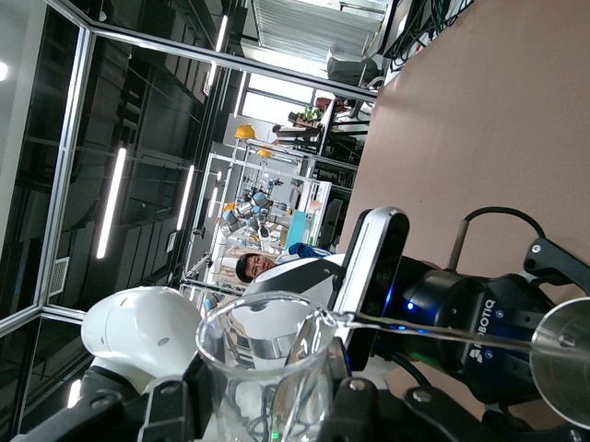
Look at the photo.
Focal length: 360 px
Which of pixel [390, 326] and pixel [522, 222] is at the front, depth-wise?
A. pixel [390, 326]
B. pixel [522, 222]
A. pixel [390, 326]
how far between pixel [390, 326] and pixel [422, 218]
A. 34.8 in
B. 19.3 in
B. 19.3 in
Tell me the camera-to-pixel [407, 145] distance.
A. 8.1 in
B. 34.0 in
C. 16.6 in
B. 34.0 in
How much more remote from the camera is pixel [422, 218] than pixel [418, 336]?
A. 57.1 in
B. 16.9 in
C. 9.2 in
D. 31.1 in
B. 16.9 in
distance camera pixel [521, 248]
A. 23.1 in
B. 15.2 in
B. 15.2 in
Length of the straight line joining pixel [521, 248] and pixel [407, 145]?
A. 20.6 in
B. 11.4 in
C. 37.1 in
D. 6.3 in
A. 20.6 in
